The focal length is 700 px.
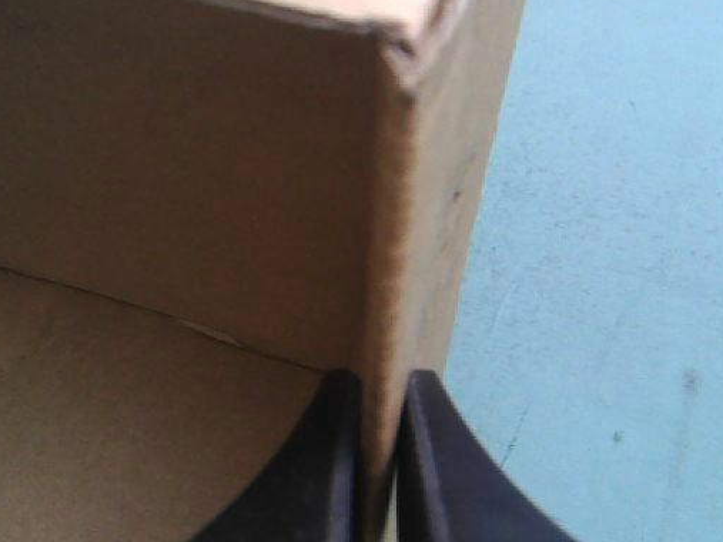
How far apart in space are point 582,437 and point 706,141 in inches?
6.52

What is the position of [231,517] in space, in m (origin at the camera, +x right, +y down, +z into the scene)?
(-0.014, 0.026, 0.077)

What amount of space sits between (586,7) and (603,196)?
0.134 metres

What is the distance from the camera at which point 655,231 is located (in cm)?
30.0

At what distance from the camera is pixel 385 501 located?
11.2cm

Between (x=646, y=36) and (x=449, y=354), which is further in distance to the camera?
(x=646, y=36)

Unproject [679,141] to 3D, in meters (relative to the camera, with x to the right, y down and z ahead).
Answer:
(0.150, -0.061, 0.329)

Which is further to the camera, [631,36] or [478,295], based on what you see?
[631,36]

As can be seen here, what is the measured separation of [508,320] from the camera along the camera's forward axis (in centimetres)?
27.7

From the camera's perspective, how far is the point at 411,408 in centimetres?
10.4

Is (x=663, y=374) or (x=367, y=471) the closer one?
(x=367, y=471)

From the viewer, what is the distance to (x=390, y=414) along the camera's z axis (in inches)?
4.08

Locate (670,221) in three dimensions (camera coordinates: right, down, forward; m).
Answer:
(0.134, -0.021, 0.303)

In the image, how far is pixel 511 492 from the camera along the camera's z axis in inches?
3.31

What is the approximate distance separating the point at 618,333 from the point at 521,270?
0.044 metres

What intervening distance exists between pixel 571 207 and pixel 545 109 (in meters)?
0.061

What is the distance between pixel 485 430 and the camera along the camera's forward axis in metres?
0.252

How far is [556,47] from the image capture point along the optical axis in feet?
1.197

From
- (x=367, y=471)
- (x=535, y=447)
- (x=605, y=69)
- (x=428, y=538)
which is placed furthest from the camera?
(x=605, y=69)

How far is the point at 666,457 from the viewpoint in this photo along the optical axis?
24.7cm

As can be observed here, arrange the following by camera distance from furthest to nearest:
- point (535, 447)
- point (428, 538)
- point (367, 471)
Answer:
point (535, 447) > point (367, 471) > point (428, 538)

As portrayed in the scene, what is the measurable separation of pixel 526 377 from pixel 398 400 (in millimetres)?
170

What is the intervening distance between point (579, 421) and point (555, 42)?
0.686ft
